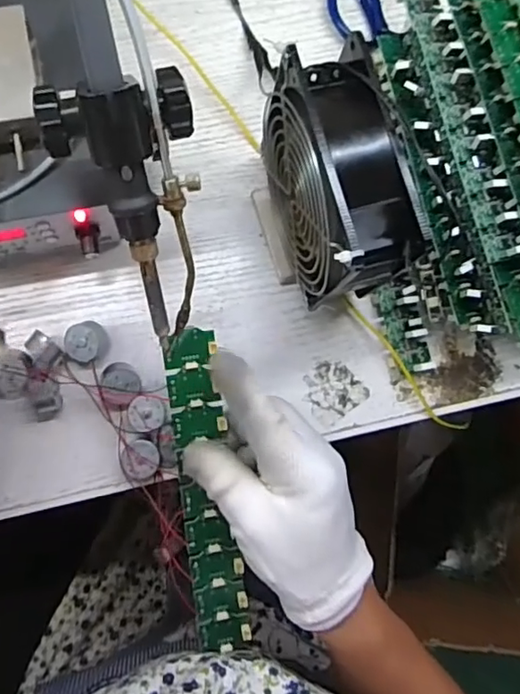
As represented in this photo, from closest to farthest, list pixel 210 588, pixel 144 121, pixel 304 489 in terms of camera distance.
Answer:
pixel 144 121 → pixel 304 489 → pixel 210 588

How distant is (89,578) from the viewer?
51.5cm

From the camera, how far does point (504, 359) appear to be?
400mm

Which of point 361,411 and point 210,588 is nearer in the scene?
point 210,588

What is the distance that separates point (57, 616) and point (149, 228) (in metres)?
0.397

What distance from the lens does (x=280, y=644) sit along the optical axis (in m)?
0.476

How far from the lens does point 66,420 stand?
355 mm

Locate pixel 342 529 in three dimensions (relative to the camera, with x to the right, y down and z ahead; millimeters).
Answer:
(44, 97, 311)

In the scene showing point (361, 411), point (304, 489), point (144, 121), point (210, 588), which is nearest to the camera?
point (144, 121)

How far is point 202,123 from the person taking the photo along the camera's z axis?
395mm

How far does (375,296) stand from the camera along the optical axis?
0.388 metres

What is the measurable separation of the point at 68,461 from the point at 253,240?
0.620 ft

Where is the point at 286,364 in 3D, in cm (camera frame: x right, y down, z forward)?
(1.8, 1.1, 38.0)

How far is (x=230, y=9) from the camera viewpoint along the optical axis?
40.4 cm

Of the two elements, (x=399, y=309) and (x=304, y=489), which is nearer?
(x=304, y=489)

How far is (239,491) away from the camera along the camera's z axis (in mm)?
308

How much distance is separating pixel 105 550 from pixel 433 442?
61.8 centimetres

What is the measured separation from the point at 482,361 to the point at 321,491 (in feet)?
0.551

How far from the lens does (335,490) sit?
0.307 m

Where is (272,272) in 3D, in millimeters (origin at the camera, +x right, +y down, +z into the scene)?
(8, -51, 385)

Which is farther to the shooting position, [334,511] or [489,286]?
[489,286]

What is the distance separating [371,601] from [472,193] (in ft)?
0.822

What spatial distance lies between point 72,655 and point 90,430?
0.247 metres
